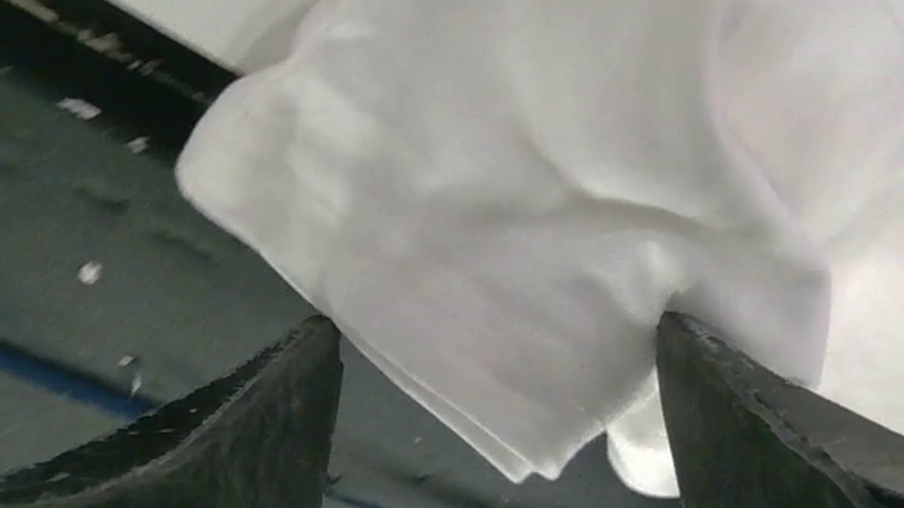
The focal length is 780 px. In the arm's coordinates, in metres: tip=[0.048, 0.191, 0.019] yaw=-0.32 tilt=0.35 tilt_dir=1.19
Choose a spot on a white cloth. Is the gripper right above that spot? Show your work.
White cloth: at (795, 74)
Spot straight below the gripper: (498, 332)
Error right in the picture ≈ 0.053 m
Error up in the picture ≈ 0.047 m
Picture right, in the arm's axes = (cos(yaw), sin(yaw)) = (cos(-0.32), sin(-0.32)) = (0.949, -0.315)
Picture up, in the arm's axes = (-sin(yaw), cos(yaw)) = (0.315, 0.949)
Move = error right · picture right + error up · picture up = 0.053 · (0.949, -0.315) + 0.047 · (0.315, 0.949) = (0.065, 0.028) m
New position = tip + move = (0.048, 0.191) + (0.065, 0.028) = (0.113, 0.219) m
Distance to move = √(0.065² + 0.028²) = 0.071 m
Lined up (within 0.02 m)? 0.071 ≥ 0.02, so no
